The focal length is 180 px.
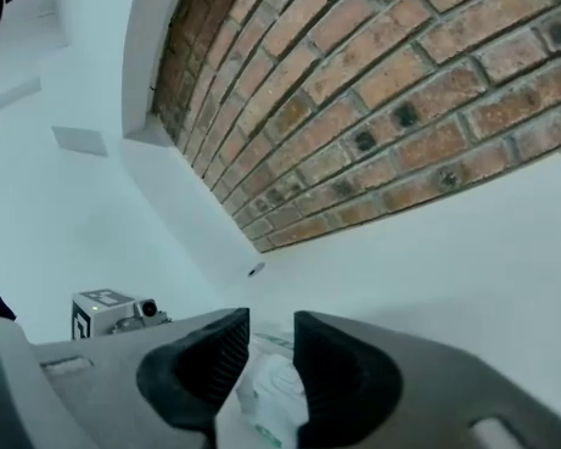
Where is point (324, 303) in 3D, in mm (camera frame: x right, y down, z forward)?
(75, 134, 297)

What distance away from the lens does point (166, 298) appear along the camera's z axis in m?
0.51

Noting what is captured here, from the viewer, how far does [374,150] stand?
0.29m

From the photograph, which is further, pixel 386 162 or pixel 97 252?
pixel 97 252

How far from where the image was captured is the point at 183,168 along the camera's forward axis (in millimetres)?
615

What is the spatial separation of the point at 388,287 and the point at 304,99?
34.1 centimetres

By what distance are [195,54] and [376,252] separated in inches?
24.27

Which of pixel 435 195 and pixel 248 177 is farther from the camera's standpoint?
pixel 248 177

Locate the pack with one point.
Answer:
[275,394]

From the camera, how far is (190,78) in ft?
1.28

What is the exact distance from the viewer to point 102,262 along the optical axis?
1.439 feet

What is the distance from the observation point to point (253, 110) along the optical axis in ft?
1.20

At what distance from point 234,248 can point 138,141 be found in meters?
0.55

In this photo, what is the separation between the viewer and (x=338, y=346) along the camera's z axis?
0.218 ft

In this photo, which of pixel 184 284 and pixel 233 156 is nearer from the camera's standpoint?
pixel 233 156

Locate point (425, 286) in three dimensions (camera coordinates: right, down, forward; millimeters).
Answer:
(181, 77, 194)

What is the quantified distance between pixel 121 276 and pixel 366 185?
2.374ft

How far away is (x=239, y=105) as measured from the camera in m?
0.38
